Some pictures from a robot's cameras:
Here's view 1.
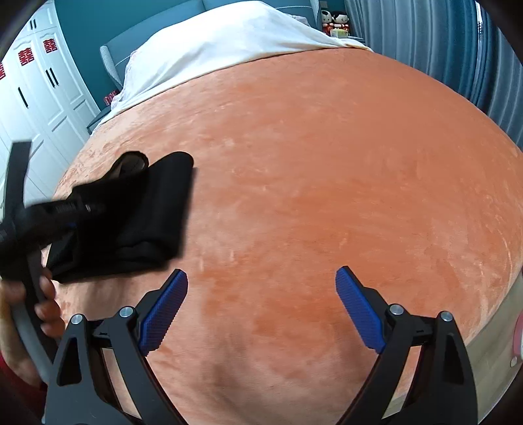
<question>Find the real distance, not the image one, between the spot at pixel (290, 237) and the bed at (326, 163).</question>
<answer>Approximately 0.124 m</answer>
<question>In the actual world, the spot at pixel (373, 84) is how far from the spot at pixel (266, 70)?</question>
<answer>Approximately 0.398 m</answer>
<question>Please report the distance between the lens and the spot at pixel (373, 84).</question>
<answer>Approximately 0.428 m</answer>
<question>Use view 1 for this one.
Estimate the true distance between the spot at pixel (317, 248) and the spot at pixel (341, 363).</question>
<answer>Approximately 0.115 m</answer>
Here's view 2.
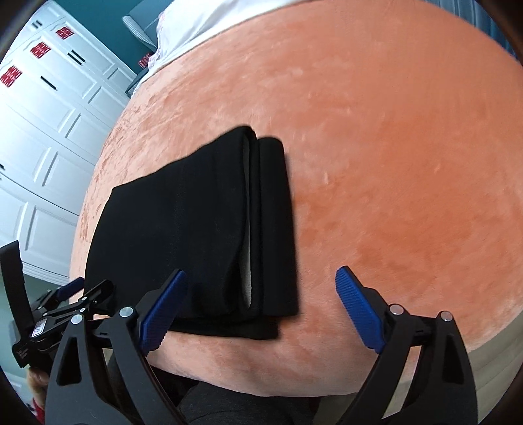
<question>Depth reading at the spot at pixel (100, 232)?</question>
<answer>Approximately 0.238 m</answer>
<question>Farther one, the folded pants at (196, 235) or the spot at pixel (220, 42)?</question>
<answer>The spot at pixel (220, 42)</answer>
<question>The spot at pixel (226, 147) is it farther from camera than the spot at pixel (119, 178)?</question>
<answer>Nope</answer>
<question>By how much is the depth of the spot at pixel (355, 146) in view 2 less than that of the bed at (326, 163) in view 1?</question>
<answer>0.086 m</answer>
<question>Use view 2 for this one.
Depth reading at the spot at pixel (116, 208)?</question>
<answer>Approximately 0.245 m</answer>
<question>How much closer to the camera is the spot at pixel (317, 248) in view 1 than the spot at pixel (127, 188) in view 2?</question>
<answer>0.061 m</answer>
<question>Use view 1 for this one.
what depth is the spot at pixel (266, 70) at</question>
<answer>Approximately 0.624 m</answer>
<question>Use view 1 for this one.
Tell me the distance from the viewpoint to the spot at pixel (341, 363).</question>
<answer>Approximately 0.124 m</answer>
